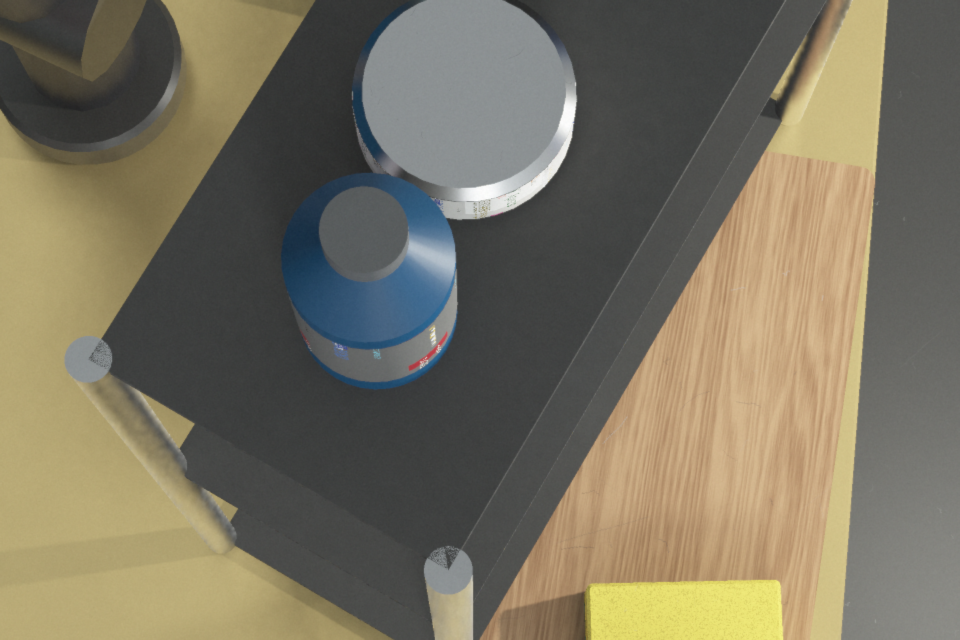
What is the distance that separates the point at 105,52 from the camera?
4.481ft

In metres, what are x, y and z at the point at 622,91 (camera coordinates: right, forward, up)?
(0.056, 0.988, 0.089)

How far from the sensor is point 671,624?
1.430m

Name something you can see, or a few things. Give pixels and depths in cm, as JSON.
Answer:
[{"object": "bottle", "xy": [372, 279], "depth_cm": 85.4}]

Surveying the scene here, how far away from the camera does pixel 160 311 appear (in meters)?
0.969

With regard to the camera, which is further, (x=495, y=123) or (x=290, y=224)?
(x=495, y=123)

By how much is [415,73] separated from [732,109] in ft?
1.111

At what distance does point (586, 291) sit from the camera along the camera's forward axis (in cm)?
97.1

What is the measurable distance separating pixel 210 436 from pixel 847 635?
115.3 centimetres

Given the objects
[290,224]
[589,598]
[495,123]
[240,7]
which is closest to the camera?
[290,224]

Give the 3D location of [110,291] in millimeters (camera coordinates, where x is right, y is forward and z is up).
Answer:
(-221, 1508, 17)

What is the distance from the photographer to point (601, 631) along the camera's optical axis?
4.688ft

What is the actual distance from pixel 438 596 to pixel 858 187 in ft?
2.101

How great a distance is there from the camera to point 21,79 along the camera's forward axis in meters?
1.500

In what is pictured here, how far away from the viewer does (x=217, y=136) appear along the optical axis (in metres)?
1.529

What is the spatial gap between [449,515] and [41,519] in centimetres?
58.2

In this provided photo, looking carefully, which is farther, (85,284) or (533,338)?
(85,284)

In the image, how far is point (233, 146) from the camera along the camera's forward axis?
0.983m
